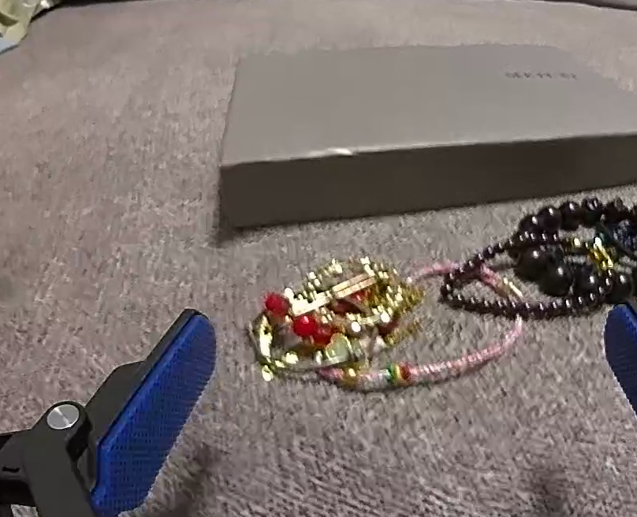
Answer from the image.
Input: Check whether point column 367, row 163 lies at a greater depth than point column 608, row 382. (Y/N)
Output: Y.
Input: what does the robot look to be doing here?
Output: It looks like it's about to pick up or sort the beaded jewellery lying on the fabric.
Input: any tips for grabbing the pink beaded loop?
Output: Pinch it gently on a free stretch of the loop and lift slowly, since it overlaps other pieces and could snag.
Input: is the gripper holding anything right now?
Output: No, the jaws are open with nothing between them.
